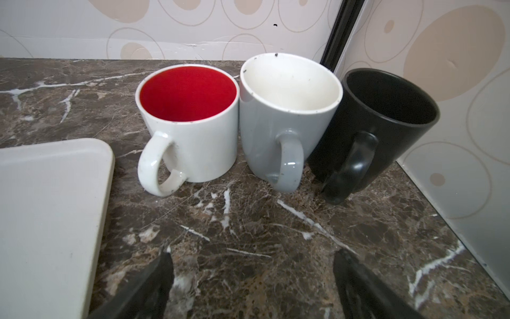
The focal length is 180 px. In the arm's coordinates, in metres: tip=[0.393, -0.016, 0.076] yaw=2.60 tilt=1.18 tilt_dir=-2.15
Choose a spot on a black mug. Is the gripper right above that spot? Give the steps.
Black mug: at (364, 146)
Where the gripper would land: (246, 281)
Offset right in the image: about 0.085 m
Offset up in the image: about 0.072 m
Image right, in the arm's axes = (cos(yaw), sin(yaw)) = (cos(2.60), sin(2.60)) = (-0.857, 0.516)
Image up, in the arm's axes = (-sin(yaw), cos(yaw)) = (-0.516, -0.857)
Move = offset right * image right + offset up * image up = 0.085 * (-0.857, 0.516) + 0.072 * (-0.516, -0.857) = (-0.110, -0.018) m
Goal = tip + move = (0.393, -0.016) + (-0.110, -0.018) = (0.283, -0.034) m
Distance to move = sqrt((-0.110)^2 + (-0.018)^2) = 0.111 m
Lined up (within 0.02 m)? 0.111 >= 0.02, so no
